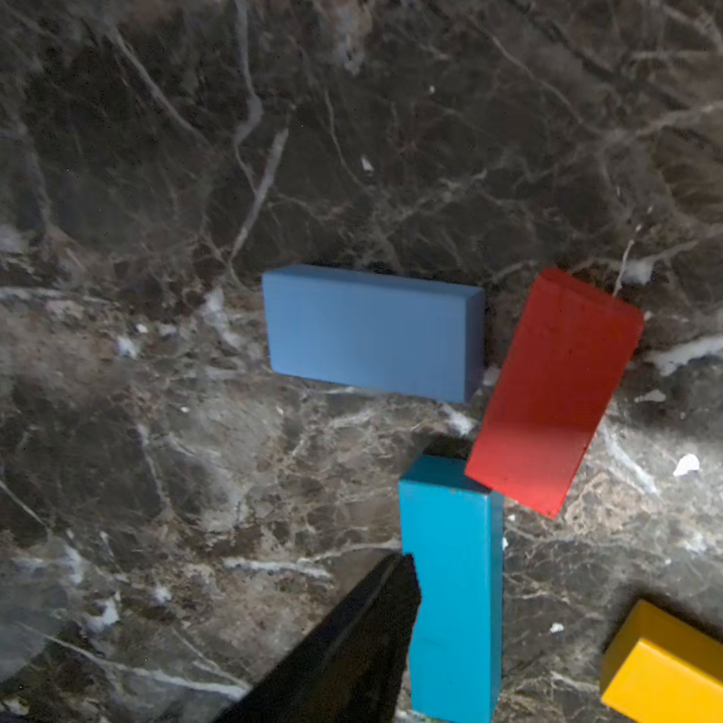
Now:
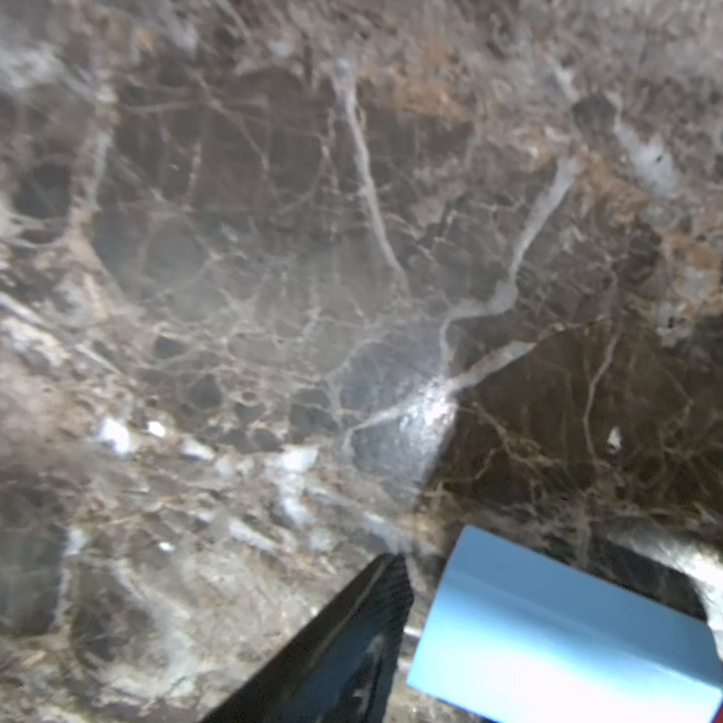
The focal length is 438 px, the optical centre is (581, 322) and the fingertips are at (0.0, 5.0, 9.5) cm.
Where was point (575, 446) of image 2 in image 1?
[348, 186]
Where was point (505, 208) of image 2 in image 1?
[224, 47]
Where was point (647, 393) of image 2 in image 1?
[365, 117]
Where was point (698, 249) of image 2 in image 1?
out of view
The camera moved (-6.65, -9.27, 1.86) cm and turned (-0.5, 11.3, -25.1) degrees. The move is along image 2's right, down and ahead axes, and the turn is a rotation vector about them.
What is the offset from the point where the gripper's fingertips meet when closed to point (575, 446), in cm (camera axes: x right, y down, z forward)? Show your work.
In image 1: (348, 186)
Lens distortion: small
Corrected for the turn = (348, 186) rotated by (0.5, -11.3, 25.1) degrees = (321, 48)
Shift in y = 48 - 446 = -398 px
Pixels from centre = 48 - 322 = -274 px
Depth = (focal length * move down - pixels from centre * move ahead) / shift = (438 * (-9.27) - (-274) * 1.86) / (-398) = (-4060.26 - (-509.64)) / (-398) = -3550.62 / (-398) = 8.9 cm
Right of the camera = (x - centre x) * depth / focal length = (575 - 581) * 8.9 / 438 = -0.1 cm
Down from the camera = (y - centre y) * depth / focal length = (446 - 322) * 8.9 / 438 = 2.5 cm
From the fingertips = (right, down, depth) - fingertips = (-0.1, 2.5, 8.9) - (0.0, 5.0, 9.5) = (-0.1, -2.5, -0.6) cm
If I closed now, would that point be between the fingertips? no
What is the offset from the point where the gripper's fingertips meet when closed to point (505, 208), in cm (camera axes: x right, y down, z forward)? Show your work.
In image 1: (224, 47)
Lens distortion: small
Corrected for the turn = (224, 47) rotated by (0.5, -11.3, 25.1) degrees = (247, -176)
Shift in y = -176 - 208 = -384 px
Pixels from centre = -176 - 322 = -498 px
Depth = (focal length * move down - pixels from centre * move ahead) / shift = (438 * (-9.27) - (-498) * 1.86) / (-384) = (-4060.26 - (-926.28)) / (-384) = -3133.98 / (-384) = 8.2 cm
Right of the camera = (x - centre x) * depth / focal length = (505 - 581) * 8.2 / 438 = -1.4 cm
Down from the camera = (y - centre y) * depth / focal length = (208 - 322) * 8.2 / 438 = -2.1 cm
From the fingertips = (right, down, depth) - fingertips = (-1.4, -2.1, 8.2) - (0.0, 5.0, 9.5) = (-1.4, -7.1, -1.3) cm
If I closed now, would that point be between the fingertips? no
